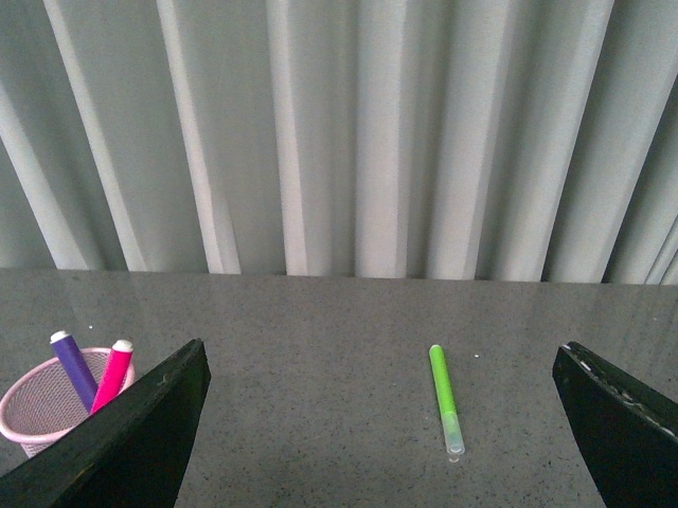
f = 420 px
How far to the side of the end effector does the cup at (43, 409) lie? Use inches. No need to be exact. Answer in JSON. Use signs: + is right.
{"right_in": -10}
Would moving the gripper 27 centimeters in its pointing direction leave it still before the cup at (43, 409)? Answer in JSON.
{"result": false}
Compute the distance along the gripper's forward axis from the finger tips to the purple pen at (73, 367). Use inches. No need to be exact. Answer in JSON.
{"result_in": 7}
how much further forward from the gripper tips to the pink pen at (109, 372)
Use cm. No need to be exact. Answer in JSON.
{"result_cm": 16}
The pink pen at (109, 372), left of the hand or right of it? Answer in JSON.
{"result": "left"}
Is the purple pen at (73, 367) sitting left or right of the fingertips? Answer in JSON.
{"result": "left"}
